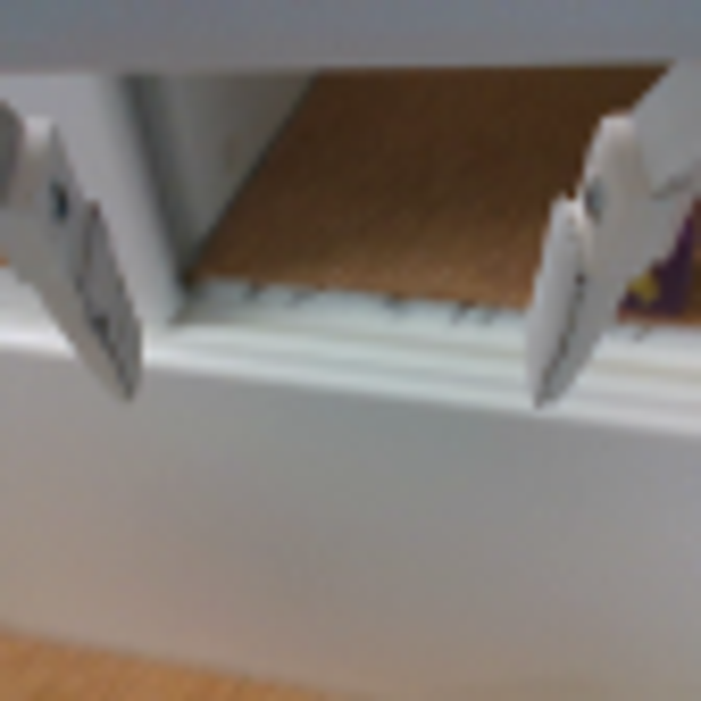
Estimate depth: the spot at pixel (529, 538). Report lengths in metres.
Around 0.364 metres.
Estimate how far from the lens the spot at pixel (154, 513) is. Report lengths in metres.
Around 0.406 metres.
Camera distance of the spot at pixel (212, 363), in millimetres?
Around 347 millimetres.
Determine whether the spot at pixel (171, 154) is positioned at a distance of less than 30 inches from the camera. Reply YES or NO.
YES.
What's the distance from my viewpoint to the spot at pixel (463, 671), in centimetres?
Around 43.9 centimetres.
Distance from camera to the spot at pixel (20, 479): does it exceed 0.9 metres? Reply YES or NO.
NO.
